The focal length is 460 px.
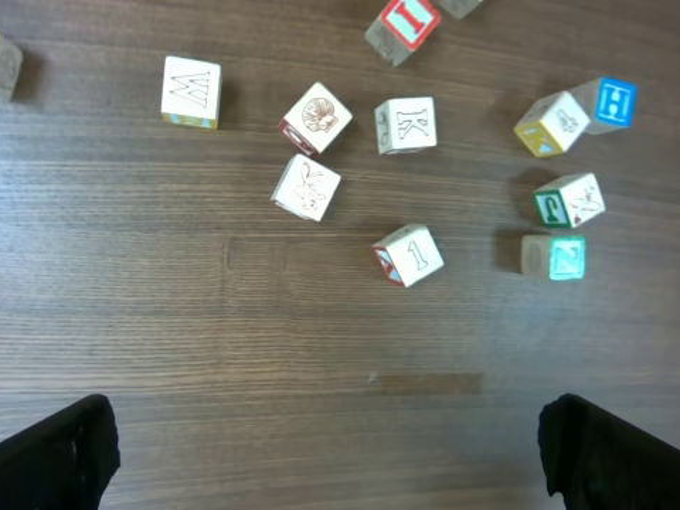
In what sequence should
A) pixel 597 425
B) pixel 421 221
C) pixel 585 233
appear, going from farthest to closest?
1. pixel 585 233
2. pixel 421 221
3. pixel 597 425

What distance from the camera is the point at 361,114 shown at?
1.011 ft

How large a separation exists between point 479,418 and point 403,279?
136mm

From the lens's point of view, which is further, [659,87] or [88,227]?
[659,87]

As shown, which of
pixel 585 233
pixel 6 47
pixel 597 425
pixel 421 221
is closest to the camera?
pixel 597 425

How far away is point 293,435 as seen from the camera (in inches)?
12.24

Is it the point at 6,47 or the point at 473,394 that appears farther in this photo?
the point at 473,394

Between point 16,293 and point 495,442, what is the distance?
0.343m

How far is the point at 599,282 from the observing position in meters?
0.361

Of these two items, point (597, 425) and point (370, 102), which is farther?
point (370, 102)

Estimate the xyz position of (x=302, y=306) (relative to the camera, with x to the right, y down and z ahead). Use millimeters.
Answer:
(-25, 35, 309)

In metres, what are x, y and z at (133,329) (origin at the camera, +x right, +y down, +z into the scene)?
(-0.129, 0.046, 0.285)

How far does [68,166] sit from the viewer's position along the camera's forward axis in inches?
10.66

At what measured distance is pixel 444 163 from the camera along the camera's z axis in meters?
0.324

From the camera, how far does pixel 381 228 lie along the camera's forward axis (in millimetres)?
318

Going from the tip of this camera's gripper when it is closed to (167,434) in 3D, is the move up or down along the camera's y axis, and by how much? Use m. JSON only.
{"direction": "down", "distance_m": 0.081}

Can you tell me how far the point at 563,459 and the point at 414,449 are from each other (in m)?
0.262

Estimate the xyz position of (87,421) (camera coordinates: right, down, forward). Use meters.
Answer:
(-0.047, 0.031, 0.084)

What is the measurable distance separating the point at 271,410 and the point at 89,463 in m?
0.231

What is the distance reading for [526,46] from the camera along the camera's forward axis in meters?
0.331

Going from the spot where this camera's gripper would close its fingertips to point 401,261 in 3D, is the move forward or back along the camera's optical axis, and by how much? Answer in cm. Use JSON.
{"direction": "forward", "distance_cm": 19.4}

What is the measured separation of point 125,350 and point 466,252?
0.239 m

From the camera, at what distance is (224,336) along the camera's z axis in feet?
0.978

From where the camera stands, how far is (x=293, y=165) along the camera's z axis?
0.886ft

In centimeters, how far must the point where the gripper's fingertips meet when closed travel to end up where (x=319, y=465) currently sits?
24.8

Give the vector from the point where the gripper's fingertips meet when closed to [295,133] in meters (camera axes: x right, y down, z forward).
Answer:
(-0.026, -0.108, 0.185)

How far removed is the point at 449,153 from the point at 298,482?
25.1cm
